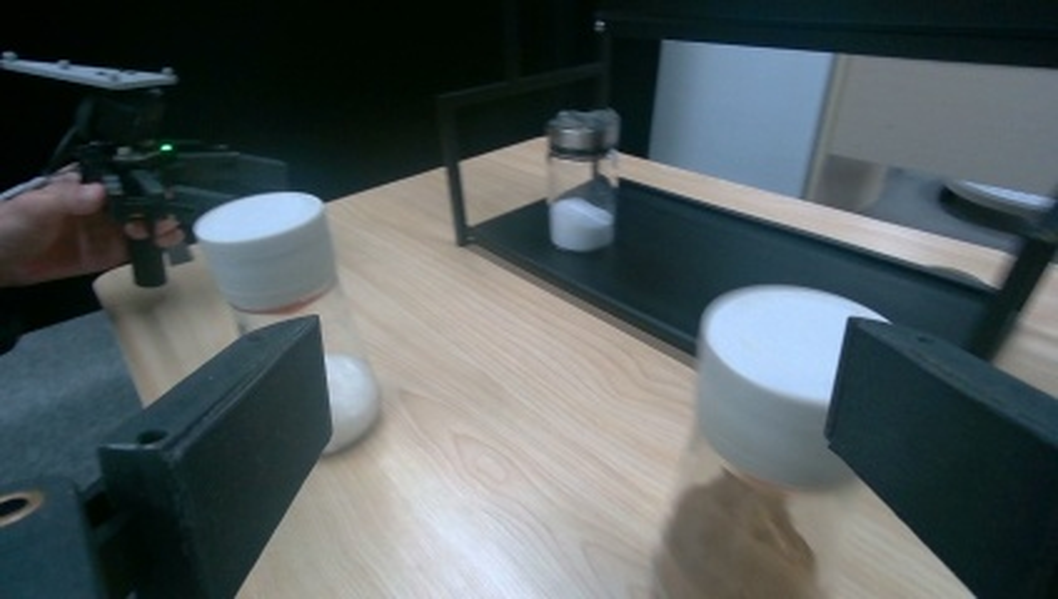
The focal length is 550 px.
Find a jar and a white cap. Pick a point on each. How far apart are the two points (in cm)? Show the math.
Jar: at (582, 131), depth ≈ 46.1 cm
White cap: at (772, 325), depth ≈ 16.6 cm
Offset across the image ≈ 15.4 cm
Depth offset = 46.1 − 16.6 = 29.5 cm
Total distance = √(offset across the image² + depth offset²) = √(15.4² + 29.5²) = 33.3 cm
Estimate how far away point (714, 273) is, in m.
0.462
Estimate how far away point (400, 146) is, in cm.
114.9
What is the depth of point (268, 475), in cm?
7.5
